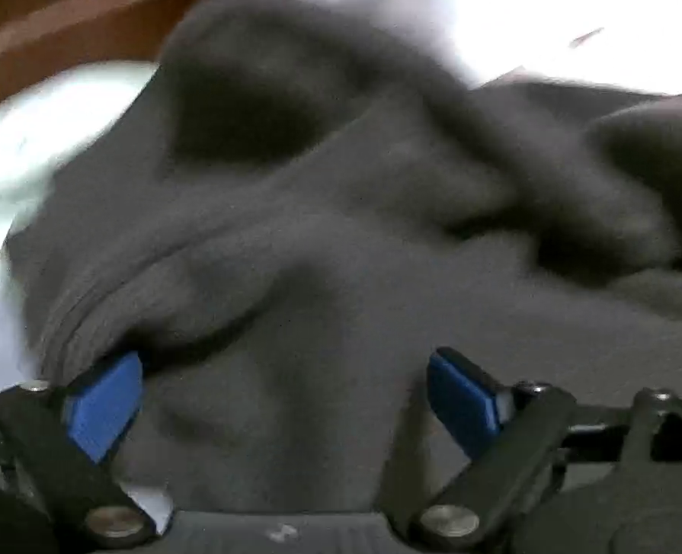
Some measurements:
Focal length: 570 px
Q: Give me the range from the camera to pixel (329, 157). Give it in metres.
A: 0.189 m
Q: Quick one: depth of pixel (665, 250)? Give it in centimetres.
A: 20.1 cm
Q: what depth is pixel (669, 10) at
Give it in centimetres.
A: 39.9 cm
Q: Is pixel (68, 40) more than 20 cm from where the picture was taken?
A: yes
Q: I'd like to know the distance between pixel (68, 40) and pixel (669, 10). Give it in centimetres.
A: 48.8 cm
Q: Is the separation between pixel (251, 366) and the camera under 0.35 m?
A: yes
